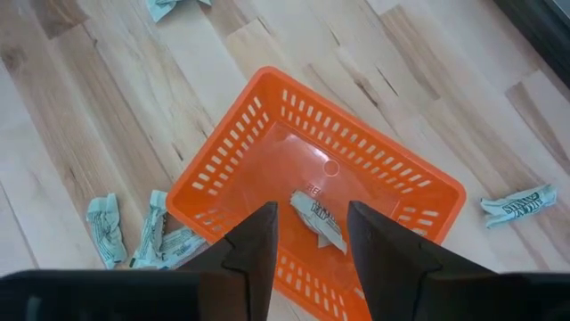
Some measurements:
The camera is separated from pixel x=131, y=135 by 24 centimeters.
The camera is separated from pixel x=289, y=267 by 20 centimeters.
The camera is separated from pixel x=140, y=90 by 25 centimeters.
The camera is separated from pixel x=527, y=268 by 22 centimeters.
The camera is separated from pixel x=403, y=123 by 24 centimeters.
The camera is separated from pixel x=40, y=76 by 25 centimeters.
